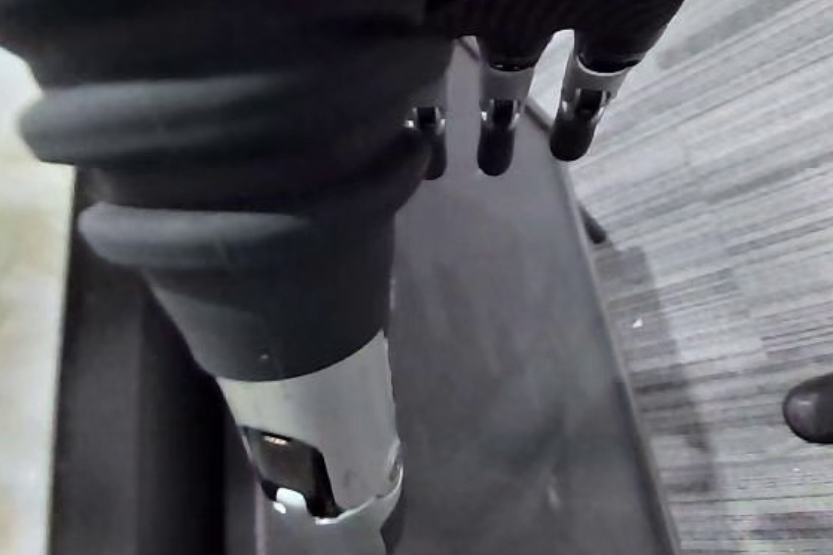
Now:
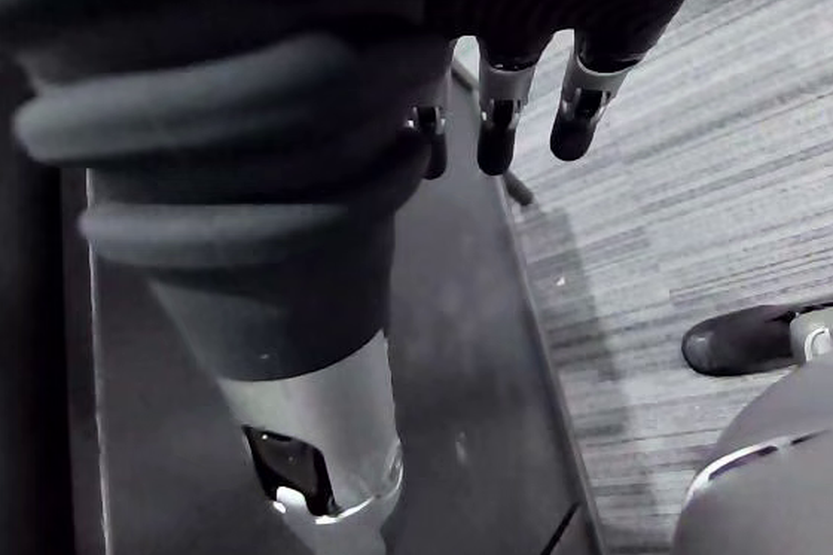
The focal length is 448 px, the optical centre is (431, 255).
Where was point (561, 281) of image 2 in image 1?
[638, 323]
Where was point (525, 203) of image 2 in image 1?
[598, 240]
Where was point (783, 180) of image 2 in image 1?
out of view
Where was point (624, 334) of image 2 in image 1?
[710, 383]
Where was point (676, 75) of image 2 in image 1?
[762, 113]
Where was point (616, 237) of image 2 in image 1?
[699, 279]
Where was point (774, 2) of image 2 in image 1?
out of view
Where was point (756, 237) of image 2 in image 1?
out of view
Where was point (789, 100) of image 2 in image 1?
out of view
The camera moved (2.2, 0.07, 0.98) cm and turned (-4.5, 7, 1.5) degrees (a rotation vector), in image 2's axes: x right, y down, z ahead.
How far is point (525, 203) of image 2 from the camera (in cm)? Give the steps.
Match in image 1: (598, 240)
Lens distortion: small
Corrected for the turn = (598, 240) rotated by (4.5, -7, -1.5) degrees = (538, 202)
Parallax in x = 538 - 525 = 13 px
Pixels from centre = 538 - 431 = 107 px
Depth = (focal length · move right - pixels from centre · move ahead) / parallax = (448 · 2.2 - 107 · 0.98) / 13 = (985.6 - 104.86) / 13 = 880.74 / 13 = 67.7 cm
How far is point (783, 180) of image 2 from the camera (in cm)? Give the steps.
Match in image 1: out of view, so can't triangulate
Estimated depth ≈ 51.2 cm
